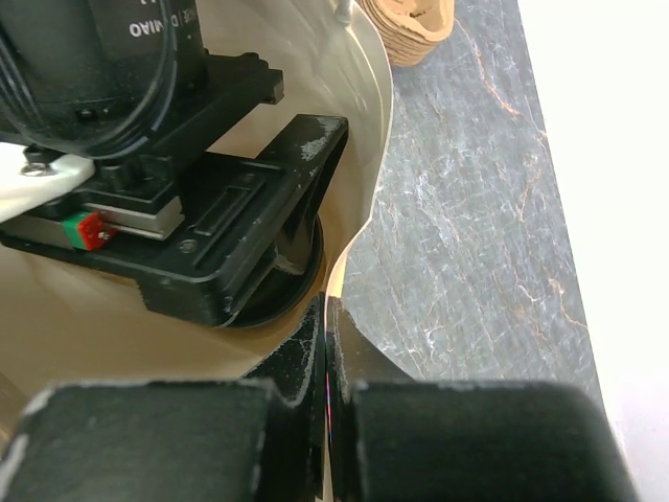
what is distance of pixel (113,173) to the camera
0.090 metres
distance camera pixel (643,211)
0.551 metres
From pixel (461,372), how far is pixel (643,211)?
0.337 metres
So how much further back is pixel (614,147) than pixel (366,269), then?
0.106 metres
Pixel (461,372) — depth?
0.506 metres
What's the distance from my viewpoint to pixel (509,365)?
0.542 metres
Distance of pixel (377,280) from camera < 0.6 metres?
yes
